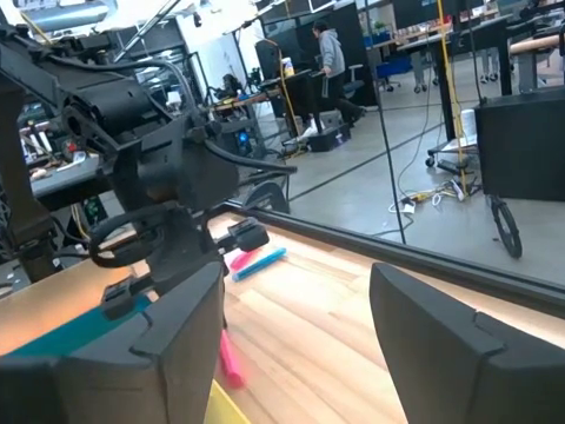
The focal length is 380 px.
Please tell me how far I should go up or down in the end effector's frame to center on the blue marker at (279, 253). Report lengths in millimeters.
down: 191
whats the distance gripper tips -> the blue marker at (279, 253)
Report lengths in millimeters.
443
